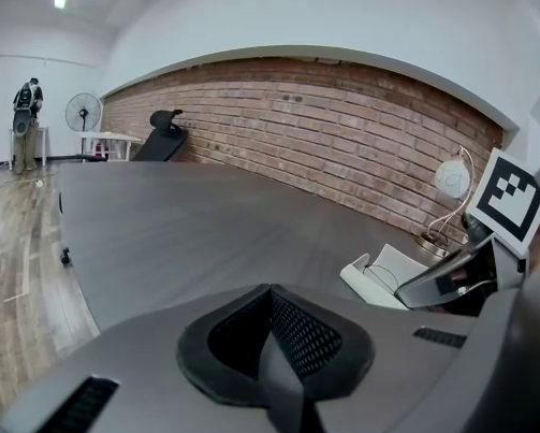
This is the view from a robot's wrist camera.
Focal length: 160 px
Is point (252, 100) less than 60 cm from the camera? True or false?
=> false
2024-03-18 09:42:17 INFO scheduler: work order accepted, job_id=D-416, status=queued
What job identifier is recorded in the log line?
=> D-416
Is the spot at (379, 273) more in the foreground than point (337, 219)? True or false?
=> true
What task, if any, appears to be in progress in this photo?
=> No clear task is visible
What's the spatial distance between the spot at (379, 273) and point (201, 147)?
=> 121 cm
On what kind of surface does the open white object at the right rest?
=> A dark grey tabletop
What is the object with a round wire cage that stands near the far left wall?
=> It is an electric fan.
